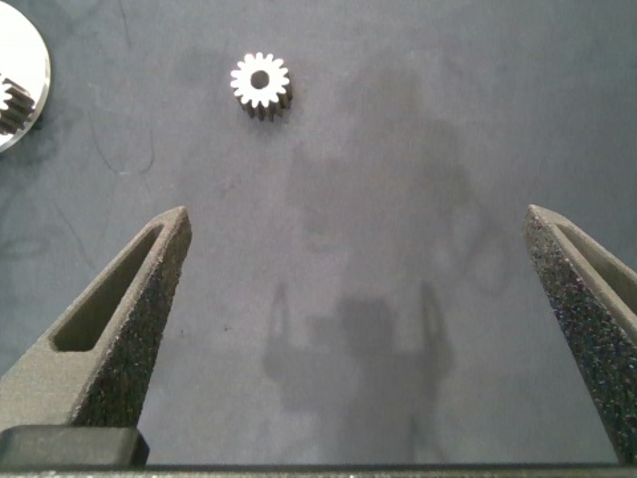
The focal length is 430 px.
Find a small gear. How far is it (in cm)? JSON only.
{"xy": [262, 84], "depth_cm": 31.7}
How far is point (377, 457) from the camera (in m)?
0.298
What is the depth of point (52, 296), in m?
0.325
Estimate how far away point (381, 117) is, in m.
0.325
